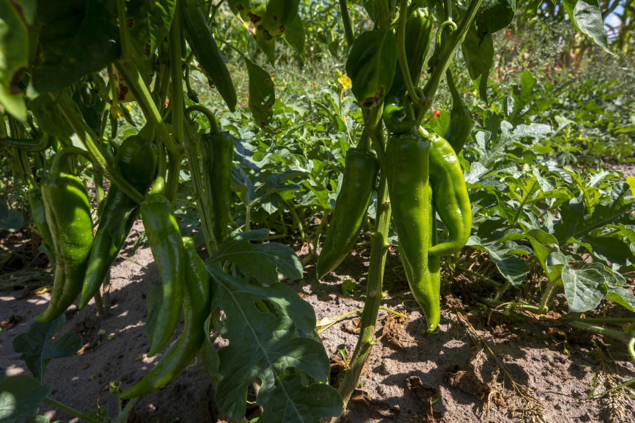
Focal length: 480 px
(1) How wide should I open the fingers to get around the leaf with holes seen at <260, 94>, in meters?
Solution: 0.025 meters.
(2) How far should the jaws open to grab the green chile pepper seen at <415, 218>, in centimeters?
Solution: 3.2 centimeters.
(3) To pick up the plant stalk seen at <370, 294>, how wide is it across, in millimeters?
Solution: 13 millimeters.
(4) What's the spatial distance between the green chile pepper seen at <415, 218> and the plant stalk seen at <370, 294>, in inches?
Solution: 3.9 inches.
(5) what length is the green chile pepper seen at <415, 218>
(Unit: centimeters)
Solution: 15.6 centimeters.
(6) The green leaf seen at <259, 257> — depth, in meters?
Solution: 0.394 meters.
